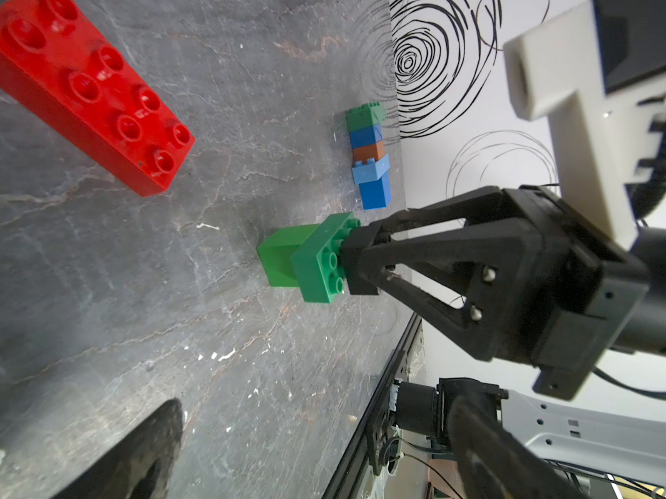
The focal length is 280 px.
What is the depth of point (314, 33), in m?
0.287
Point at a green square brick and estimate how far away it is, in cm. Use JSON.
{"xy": [314, 258], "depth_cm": 16.0}
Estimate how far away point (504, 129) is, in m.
0.560
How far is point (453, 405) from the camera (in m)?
0.093
